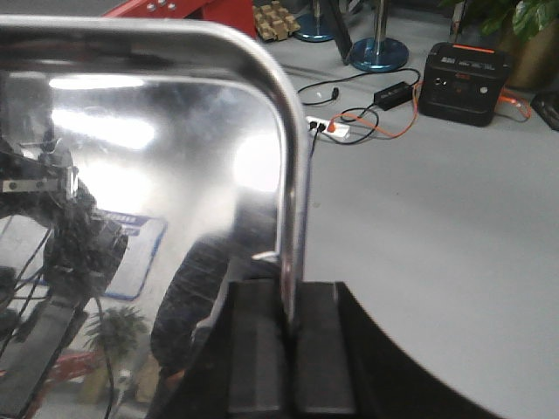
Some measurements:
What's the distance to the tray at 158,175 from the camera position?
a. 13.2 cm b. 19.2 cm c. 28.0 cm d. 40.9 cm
b.
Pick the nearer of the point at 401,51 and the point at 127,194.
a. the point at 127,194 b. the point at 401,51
a.
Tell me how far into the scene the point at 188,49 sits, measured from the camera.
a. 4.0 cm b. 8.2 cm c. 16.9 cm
c.
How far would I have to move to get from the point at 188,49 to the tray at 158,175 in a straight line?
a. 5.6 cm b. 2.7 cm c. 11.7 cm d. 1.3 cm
a.
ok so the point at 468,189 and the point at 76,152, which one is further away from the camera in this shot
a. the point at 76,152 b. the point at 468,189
b.
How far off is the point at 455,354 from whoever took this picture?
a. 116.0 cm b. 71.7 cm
a.
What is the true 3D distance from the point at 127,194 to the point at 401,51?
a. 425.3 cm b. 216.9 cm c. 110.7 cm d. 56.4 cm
b.
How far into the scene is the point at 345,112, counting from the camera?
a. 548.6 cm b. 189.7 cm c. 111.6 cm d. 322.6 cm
b.
